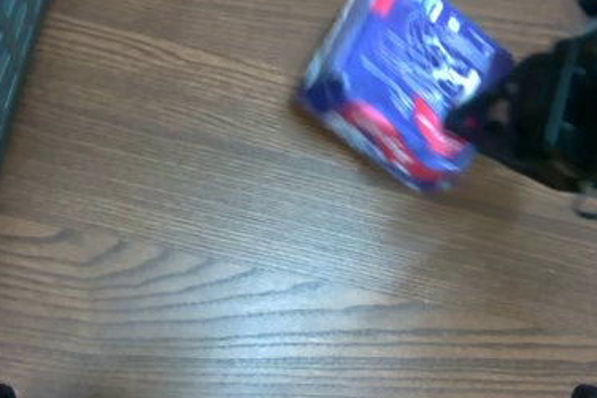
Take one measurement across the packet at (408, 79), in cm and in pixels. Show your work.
Physical size ≈ 12.9 cm
Endpoints: (359, 151), (458, 9)
Apparent size = sqrt((458 - 359)^2 + (151 - 9)^2) = 173 px
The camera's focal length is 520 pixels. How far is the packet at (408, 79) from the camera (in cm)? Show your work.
Depth = focal length * physical size / apparent size = 520 * 12.9 / 173 = 38.8 cm
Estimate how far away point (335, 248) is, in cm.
38.3
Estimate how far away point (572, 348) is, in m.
0.397
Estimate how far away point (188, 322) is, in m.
0.353
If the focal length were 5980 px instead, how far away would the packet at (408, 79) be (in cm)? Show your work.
Depth = focal length * physical size / apparent size = 5980 * 12.9 / 173 = 445.9 cm
